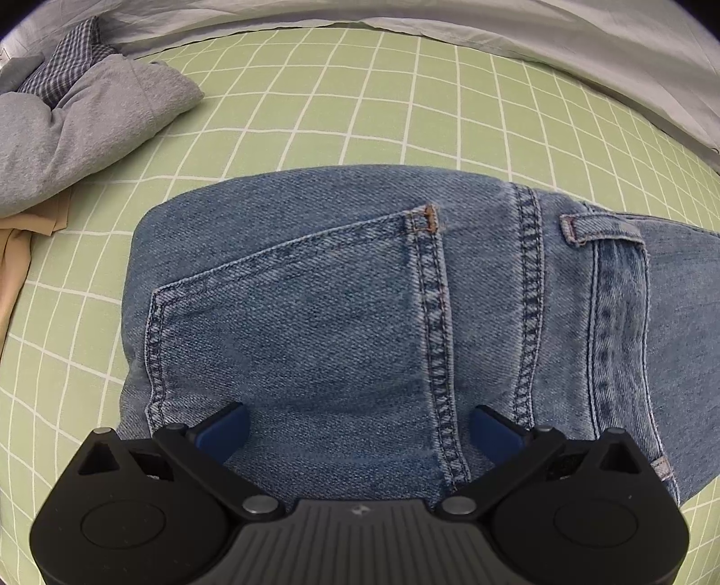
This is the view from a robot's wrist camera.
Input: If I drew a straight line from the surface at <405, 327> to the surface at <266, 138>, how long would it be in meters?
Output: 0.178 m
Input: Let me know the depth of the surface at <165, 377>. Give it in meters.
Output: 0.126 m
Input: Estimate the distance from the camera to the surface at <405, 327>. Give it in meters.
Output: 0.117 m
